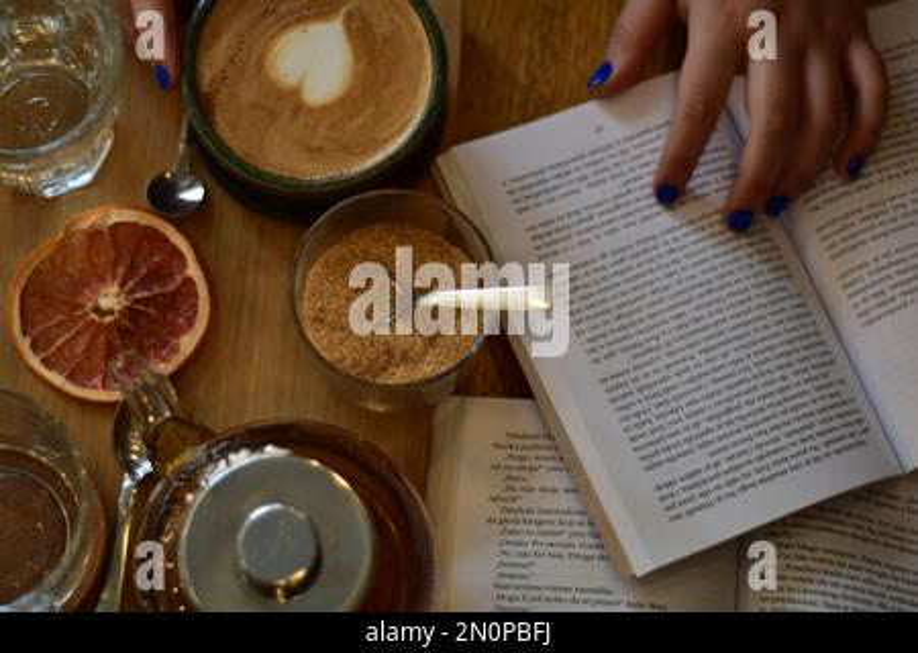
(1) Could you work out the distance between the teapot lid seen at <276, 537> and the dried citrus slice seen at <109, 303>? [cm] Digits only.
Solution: 17.1
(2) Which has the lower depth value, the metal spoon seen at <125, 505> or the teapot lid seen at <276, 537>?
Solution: teapot lid
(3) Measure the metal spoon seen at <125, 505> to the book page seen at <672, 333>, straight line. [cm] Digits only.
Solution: 24.2
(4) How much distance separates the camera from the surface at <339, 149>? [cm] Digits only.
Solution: 72.0
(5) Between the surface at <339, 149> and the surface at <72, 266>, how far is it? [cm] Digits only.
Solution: 12.5
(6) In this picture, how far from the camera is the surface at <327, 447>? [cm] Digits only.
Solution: 66.8
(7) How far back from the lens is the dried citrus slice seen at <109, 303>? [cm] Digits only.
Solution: 71.7
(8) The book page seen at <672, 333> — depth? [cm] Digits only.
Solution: 72.5
